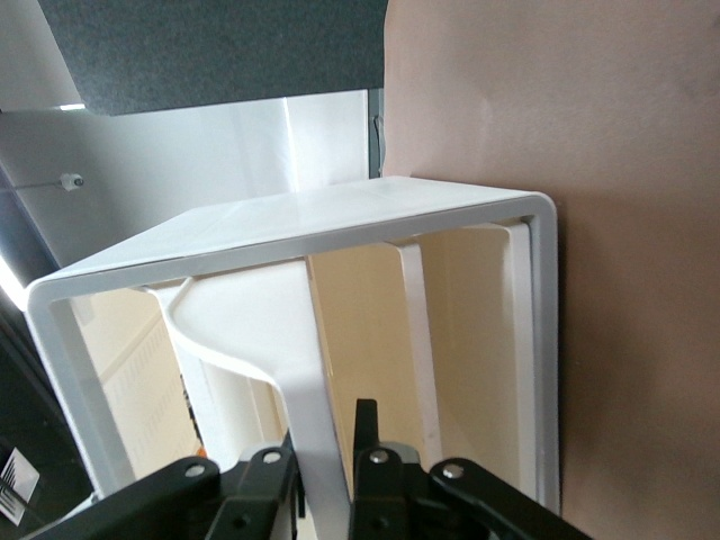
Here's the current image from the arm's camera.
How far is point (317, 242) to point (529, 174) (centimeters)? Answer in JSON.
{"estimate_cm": 15.3}
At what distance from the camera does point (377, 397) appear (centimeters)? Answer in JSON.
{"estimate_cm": 40.6}
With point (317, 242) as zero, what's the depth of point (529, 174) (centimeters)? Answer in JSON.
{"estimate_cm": 5.4}
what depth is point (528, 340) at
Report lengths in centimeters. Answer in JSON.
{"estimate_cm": 27.8}
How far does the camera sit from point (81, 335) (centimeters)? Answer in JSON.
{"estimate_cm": 24.5}
